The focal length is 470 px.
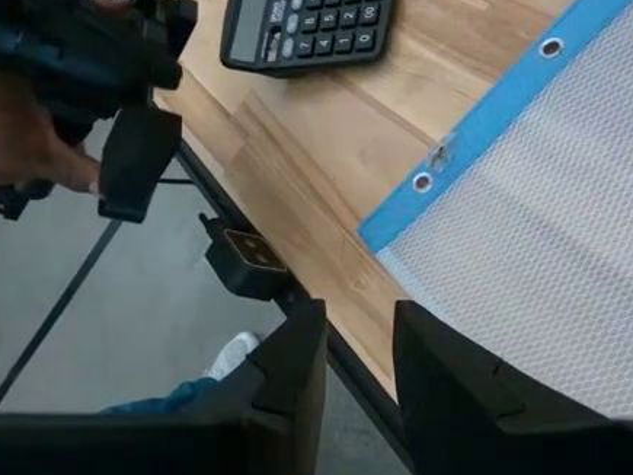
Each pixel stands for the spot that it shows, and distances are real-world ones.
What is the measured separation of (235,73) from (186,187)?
1185mm

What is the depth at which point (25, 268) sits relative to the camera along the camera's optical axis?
212.3 cm

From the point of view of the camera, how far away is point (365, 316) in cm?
31.8

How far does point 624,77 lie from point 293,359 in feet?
0.902

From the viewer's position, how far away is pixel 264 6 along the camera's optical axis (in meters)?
0.403

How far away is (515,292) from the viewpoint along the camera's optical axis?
10.52 inches

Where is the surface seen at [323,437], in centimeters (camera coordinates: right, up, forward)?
(1.6, -45.9, 108.3)

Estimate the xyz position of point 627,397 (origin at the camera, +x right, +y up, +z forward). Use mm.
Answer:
(150, -77, 227)

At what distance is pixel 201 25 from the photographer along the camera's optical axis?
1.677ft

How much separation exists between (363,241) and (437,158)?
2.95 inches

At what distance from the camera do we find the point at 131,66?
0.254m

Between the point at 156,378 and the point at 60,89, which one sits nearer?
the point at 60,89

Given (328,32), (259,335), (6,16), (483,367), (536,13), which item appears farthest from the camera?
(259,335)

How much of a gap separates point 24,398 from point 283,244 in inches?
79.38

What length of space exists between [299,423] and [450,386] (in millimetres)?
24

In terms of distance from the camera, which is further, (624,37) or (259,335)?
(259,335)

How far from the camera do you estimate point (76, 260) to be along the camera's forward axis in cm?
189.0

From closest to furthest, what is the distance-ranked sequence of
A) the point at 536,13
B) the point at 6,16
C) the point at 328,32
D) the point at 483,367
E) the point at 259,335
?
the point at 483,367
the point at 6,16
the point at 536,13
the point at 328,32
the point at 259,335

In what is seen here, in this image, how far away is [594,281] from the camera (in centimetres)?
24.6

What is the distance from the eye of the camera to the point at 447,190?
305 mm

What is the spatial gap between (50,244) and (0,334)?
19.73 inches

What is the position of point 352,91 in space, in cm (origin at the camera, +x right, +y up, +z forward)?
(2.8, 11.4, 36.9)
